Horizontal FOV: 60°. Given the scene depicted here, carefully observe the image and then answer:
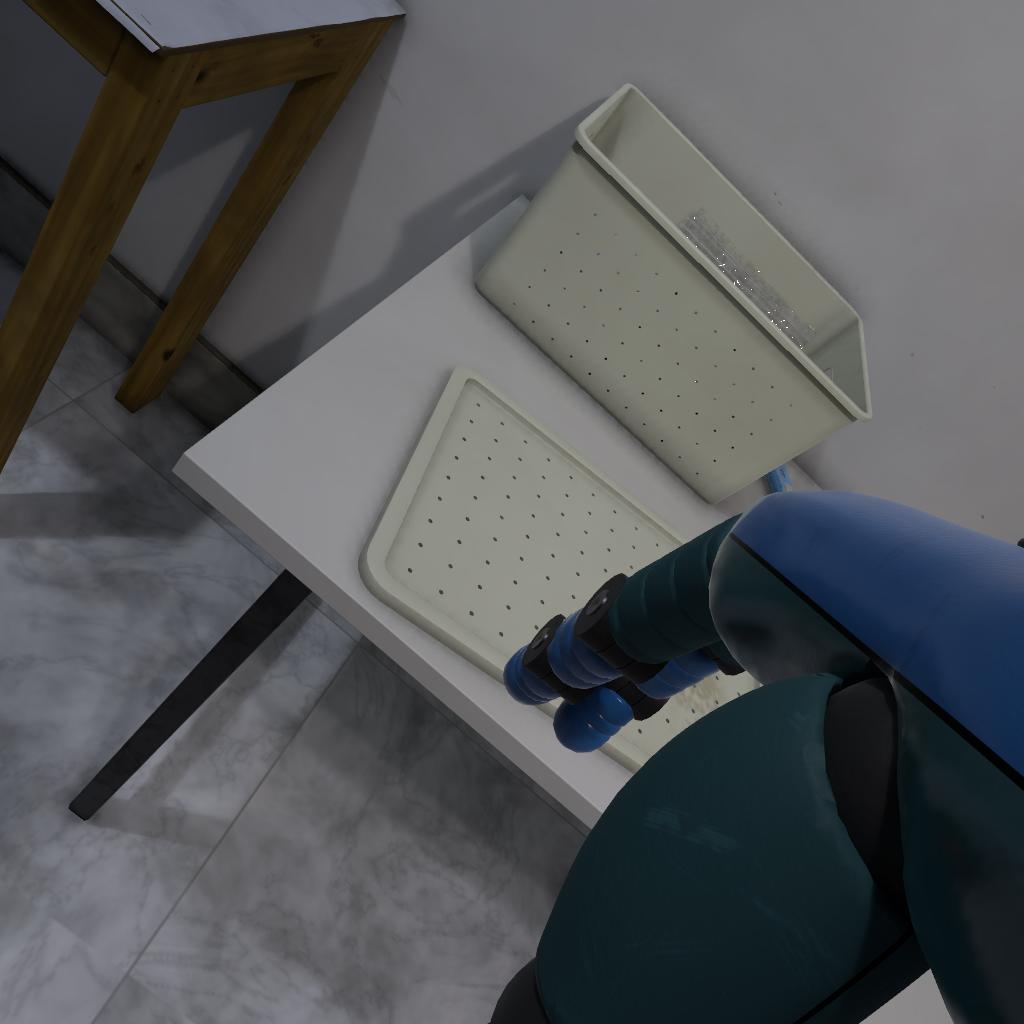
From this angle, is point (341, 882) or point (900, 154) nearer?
point (900, 154)

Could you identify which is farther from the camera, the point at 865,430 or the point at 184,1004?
the point at 865,430

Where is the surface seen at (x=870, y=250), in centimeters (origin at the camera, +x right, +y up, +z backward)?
(44.1, 32.2, -109.6)

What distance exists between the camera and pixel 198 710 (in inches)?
49.42

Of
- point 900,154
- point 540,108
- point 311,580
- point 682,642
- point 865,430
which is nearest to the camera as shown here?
point 682,642

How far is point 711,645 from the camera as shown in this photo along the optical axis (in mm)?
181

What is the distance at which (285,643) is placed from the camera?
1411mm

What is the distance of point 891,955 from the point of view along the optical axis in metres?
0.076

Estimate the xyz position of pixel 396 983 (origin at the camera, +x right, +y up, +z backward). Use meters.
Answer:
(-0.157, -0.643, -1.214)

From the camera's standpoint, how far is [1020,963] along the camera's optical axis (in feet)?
0.193

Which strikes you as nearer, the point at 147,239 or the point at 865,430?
the point at 865,430

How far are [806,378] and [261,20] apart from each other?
0.629 metres

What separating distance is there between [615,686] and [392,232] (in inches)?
46.29

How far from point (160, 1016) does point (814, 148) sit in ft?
4.143

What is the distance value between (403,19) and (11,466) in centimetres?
82.2

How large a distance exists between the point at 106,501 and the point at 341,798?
571 mm

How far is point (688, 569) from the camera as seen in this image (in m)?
0.146

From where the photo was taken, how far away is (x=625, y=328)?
919 millimetres

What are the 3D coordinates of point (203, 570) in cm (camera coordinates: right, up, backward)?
(-48.2, -9.1, -139.1)

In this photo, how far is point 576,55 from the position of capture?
1084 mm

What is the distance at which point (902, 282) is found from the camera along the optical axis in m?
1.104

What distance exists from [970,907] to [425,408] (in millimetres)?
731

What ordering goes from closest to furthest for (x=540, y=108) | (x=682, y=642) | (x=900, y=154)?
(x=682, y=642) < (x=900, y=154) < (x=540, y=108)
